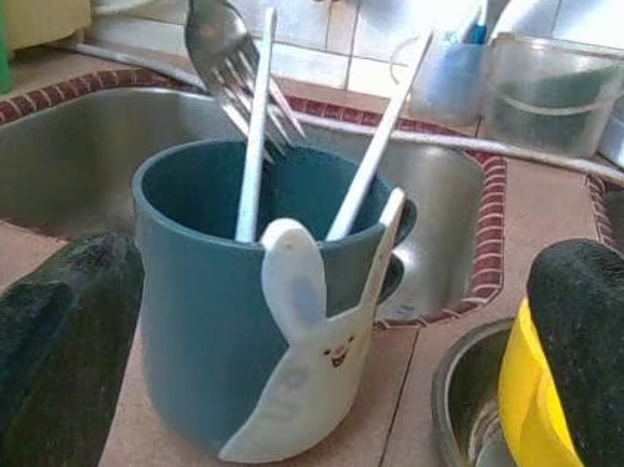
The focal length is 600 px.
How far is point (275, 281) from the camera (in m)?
0.156
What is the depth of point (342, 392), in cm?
19.7
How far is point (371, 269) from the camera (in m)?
0.178
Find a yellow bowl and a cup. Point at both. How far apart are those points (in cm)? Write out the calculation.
Yellow bowl: pixel (536, 432), depth ≈ 16.0 cm
Cup: pixel (224, 383), depth ≈ 17.7 cm
Difference in the image plane ≈ 8.7 cm
Depth difference = 17.7 - 16.0 = 1.7 cm
Total distance = √(difference in the image plane² + depth difference²) = √(8.7² + 1.7²) = 8.9 cm
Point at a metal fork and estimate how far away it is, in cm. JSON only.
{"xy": [224, 55], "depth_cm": 25.8}
